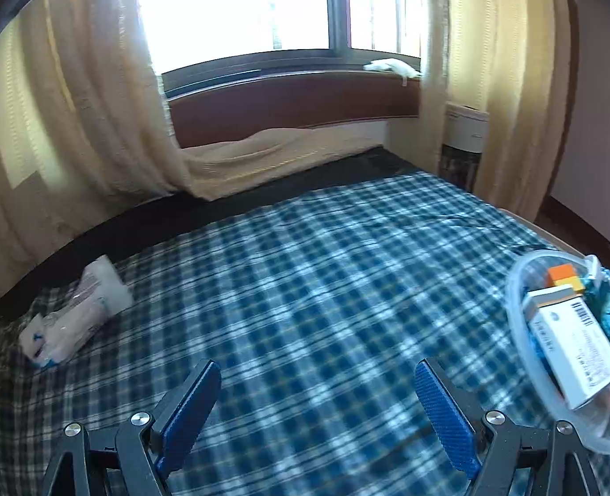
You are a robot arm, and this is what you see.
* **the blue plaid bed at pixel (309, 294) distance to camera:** 23.3 cm
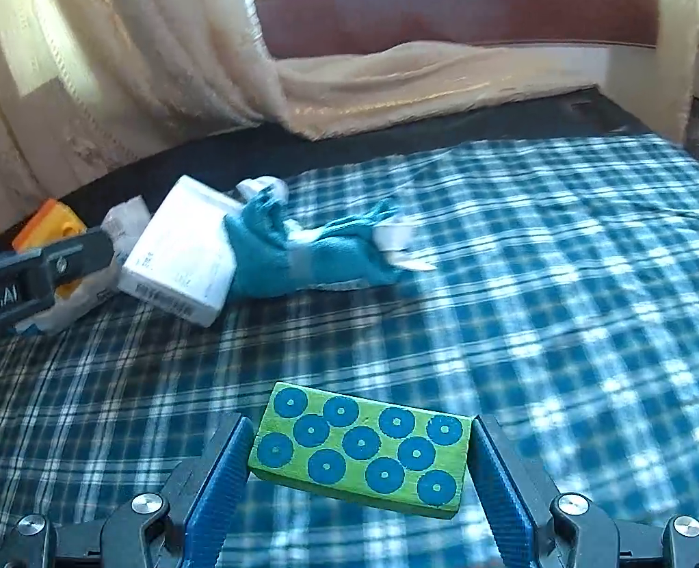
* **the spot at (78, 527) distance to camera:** 6.4 cm
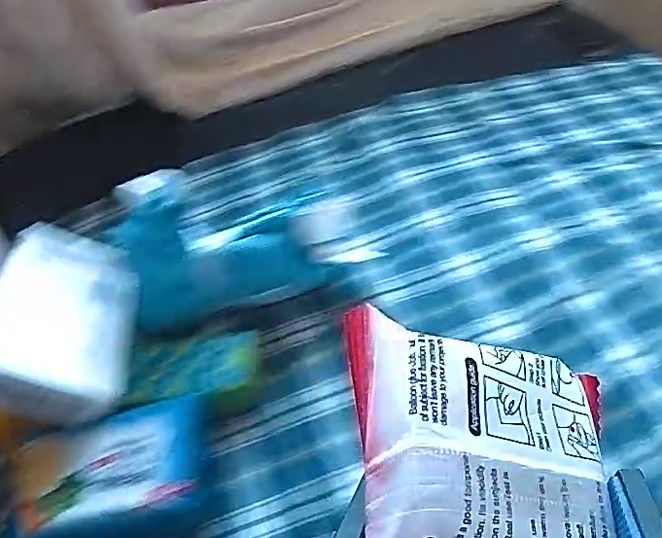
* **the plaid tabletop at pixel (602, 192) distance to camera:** 28.8 cm
